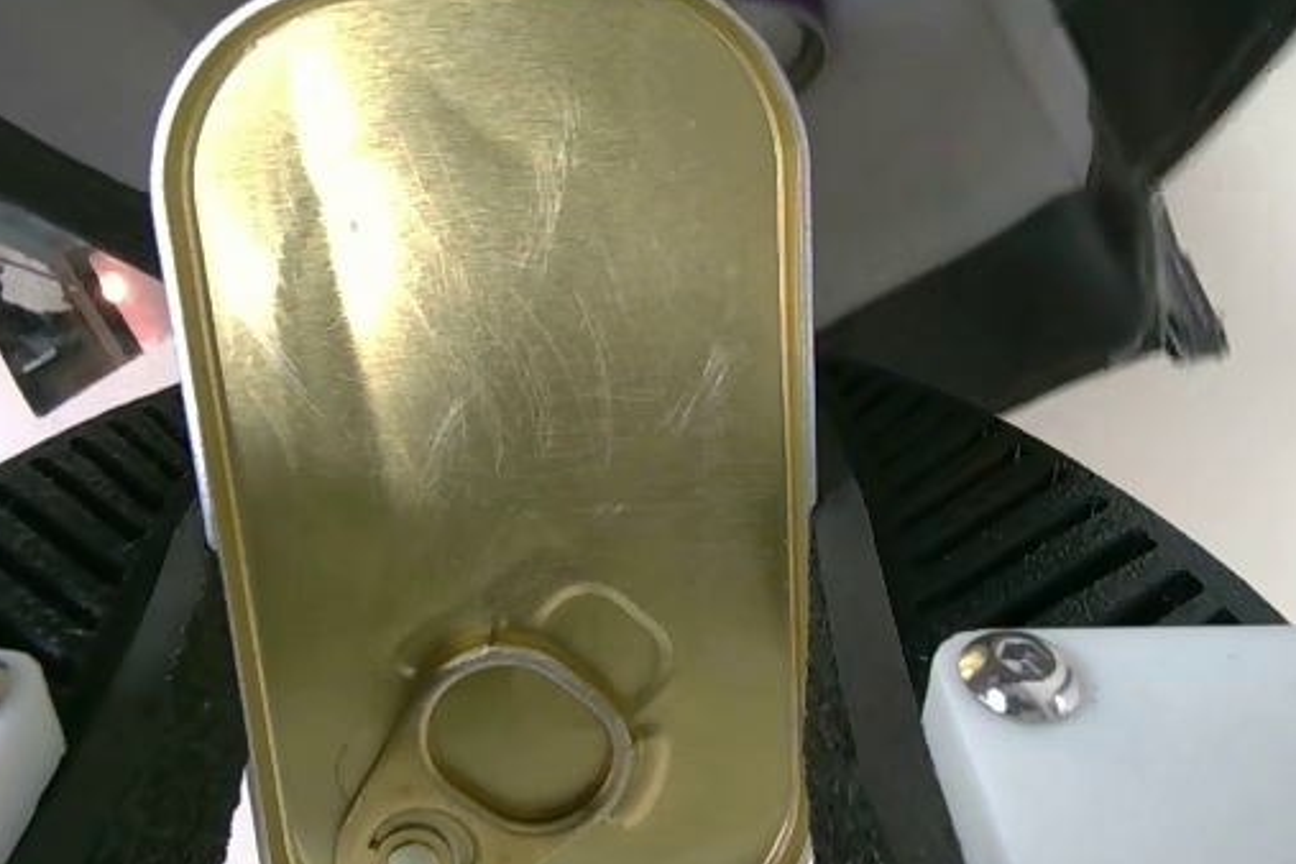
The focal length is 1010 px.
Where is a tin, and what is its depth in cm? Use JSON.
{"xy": [486, 187], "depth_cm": 8.5}
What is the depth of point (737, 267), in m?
0.09
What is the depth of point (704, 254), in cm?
8.7
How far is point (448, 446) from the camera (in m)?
0.09
